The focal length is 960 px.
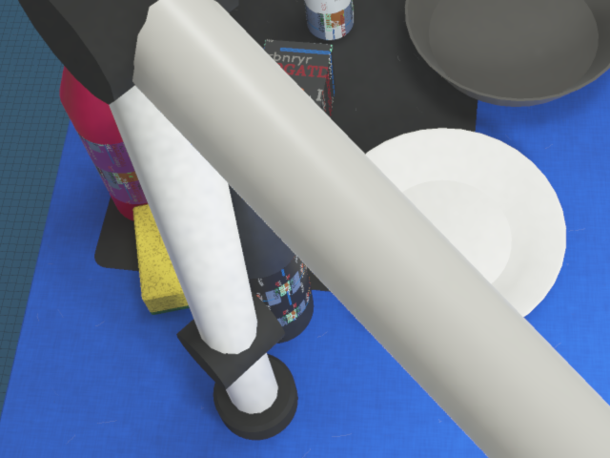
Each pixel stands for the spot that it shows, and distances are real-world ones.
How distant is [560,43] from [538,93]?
0.07m

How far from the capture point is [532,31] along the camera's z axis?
1.07 m

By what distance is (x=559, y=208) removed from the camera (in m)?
0.94

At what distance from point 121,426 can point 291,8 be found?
20.20 inches

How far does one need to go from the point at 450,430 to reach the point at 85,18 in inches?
24.95

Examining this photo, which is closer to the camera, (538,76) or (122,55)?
(122,55)

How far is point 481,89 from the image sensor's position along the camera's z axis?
1.04m

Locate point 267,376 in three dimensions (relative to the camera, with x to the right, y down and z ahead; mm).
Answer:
(-32, 124, 810)

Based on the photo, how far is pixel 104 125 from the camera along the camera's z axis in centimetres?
84.0

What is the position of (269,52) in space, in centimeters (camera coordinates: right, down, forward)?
(-3.7, -18.1, 99.3)

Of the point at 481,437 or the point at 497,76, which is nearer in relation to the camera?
the point at 481,437

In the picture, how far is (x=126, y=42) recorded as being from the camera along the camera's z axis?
1.118 ft

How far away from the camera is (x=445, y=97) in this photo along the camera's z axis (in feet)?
3.42

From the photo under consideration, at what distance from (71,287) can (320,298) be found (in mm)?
252

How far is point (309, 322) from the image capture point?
3.056 feet

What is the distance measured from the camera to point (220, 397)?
34.25 inches

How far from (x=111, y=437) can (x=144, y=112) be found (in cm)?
56.3

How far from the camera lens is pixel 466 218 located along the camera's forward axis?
3.171 feet

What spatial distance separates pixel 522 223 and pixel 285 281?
0.901 feet

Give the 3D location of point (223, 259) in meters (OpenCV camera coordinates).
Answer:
(-0.048, 0.018, 0.564)

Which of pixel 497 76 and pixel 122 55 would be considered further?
pixel 497 76
